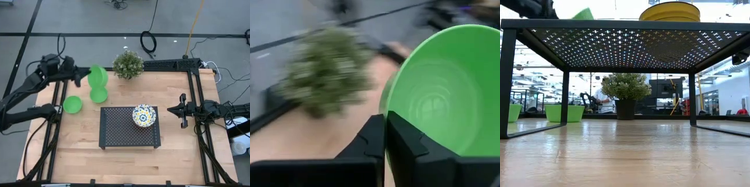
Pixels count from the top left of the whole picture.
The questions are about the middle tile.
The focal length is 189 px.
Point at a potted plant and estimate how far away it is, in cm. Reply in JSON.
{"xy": [325, 71], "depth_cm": 31.6}
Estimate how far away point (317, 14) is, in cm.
266.6
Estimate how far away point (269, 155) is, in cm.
39.0
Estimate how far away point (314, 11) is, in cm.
267.2
